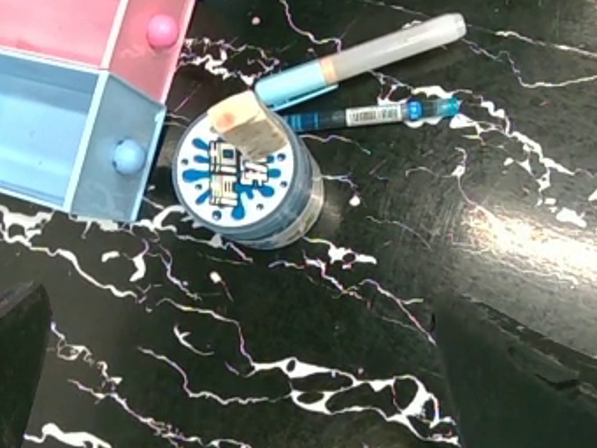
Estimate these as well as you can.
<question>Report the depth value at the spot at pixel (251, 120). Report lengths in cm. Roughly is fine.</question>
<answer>27 cm.</answer>
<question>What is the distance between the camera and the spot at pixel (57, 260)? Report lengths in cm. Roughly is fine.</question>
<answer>41 cm.</answer>
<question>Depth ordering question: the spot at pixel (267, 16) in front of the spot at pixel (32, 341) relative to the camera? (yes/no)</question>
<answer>No.</answer>
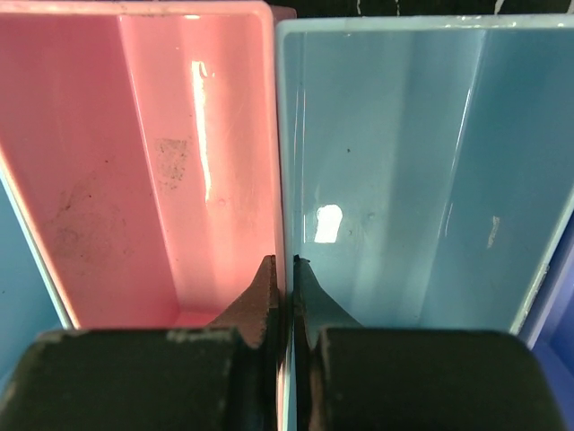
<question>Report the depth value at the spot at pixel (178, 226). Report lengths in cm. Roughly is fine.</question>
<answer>19 cm.</answer>
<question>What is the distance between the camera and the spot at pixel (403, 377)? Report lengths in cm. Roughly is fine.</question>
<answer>3 cm.</answer>
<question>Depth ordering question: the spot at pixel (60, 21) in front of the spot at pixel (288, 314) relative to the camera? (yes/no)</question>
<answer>No.</answer>
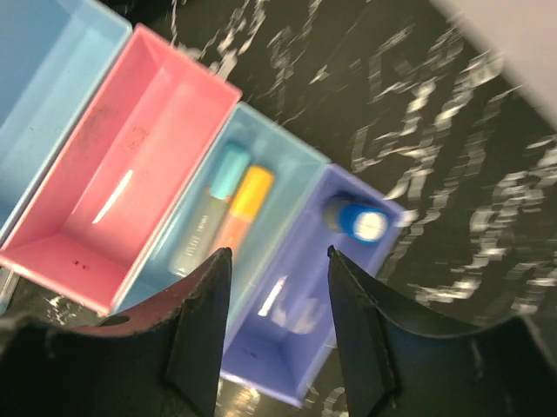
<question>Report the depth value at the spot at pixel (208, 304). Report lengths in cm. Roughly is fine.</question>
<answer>10 cm.</answer>
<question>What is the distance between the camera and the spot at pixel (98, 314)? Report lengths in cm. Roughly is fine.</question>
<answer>29 cm.</answer>
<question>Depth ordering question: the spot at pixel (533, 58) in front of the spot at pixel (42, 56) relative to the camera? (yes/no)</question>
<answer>No.</answer>
